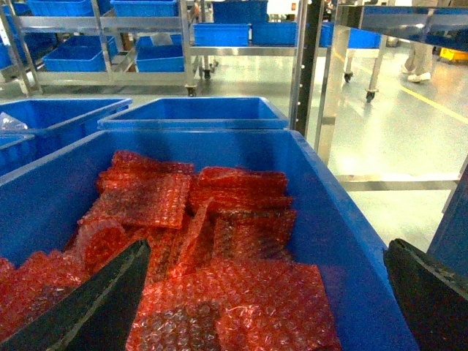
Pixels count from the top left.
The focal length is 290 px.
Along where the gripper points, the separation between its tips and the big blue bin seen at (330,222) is 5.2 inches.
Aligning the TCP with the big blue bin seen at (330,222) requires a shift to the right.
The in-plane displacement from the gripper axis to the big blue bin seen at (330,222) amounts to 2.8 inches right and 3.6 inches down.
